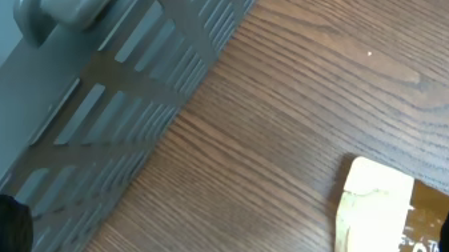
Input: How big is the gap between the gripper tips and the grey basket @ x=59, y=38?
Output: Something like 2.6 inches.
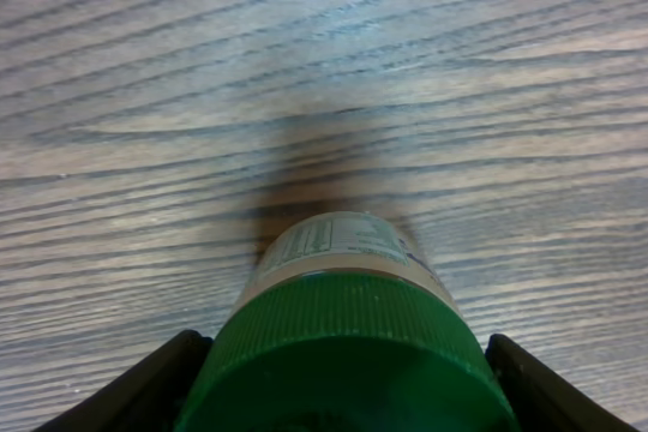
Input: How big is the gap between the gripper tips and the pale printed label @ x=342, y=240?
Output: Something like 1.1 inches.
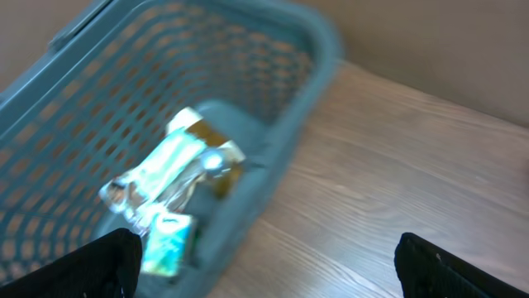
Input: How big is the gap between the gripper tips and the basket @ x=232, y=58?
Output: Something like 14.0 inches.
